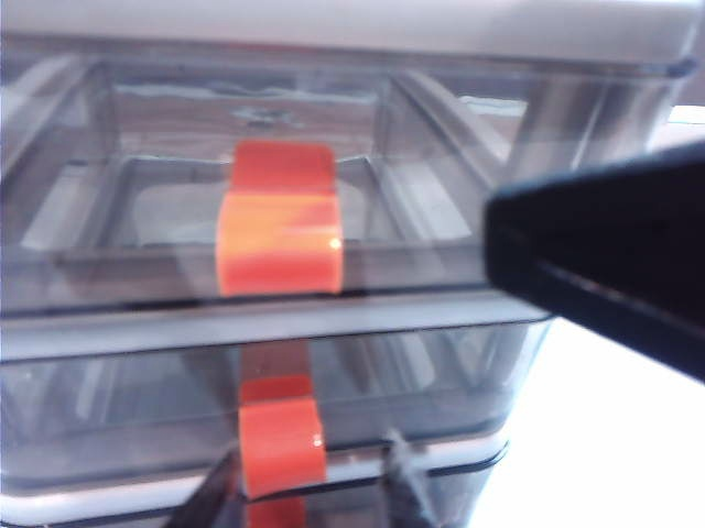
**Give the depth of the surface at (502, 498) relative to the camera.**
~18.2cm.

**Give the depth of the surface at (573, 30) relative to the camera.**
~8.2cm.

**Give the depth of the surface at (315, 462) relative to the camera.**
~9.2cm.

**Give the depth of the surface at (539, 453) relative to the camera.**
~20.0cm.

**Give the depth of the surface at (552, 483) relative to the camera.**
~19.0cm.

